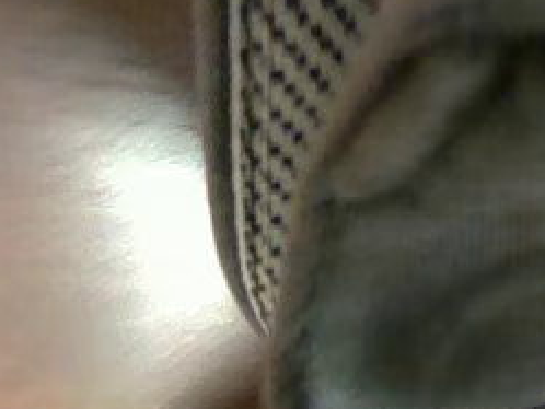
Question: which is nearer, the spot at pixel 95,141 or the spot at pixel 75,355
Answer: The spot at pixel 95,141

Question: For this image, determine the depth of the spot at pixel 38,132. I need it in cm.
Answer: 7.8 centimeters

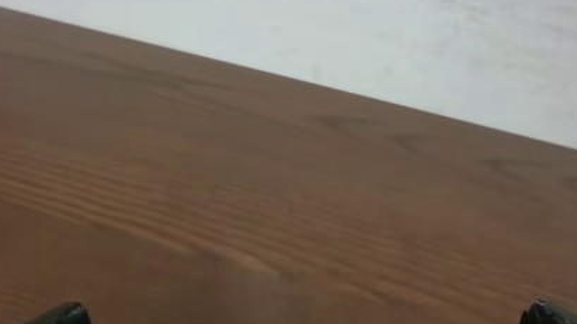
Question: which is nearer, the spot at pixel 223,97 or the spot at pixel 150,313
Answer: The spot at pixel 150,313

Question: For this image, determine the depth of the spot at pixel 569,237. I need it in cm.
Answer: 41.6 centimeters

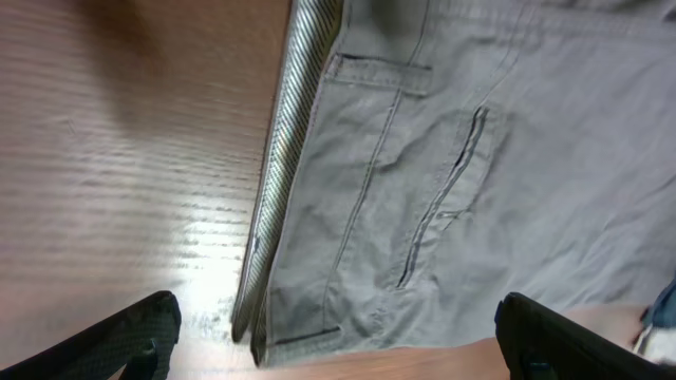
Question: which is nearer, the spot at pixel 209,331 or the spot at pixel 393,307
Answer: The spot at pixel 209,331

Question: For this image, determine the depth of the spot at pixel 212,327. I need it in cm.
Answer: 20.3 centimeters

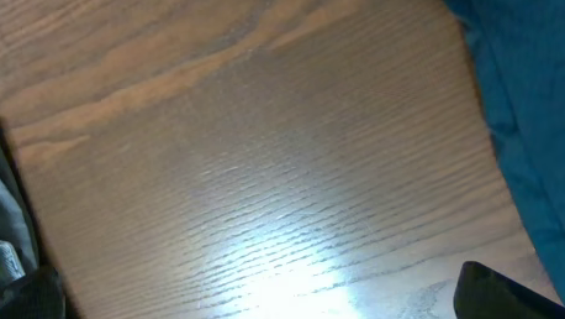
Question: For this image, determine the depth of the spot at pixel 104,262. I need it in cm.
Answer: 29.0 centimeters

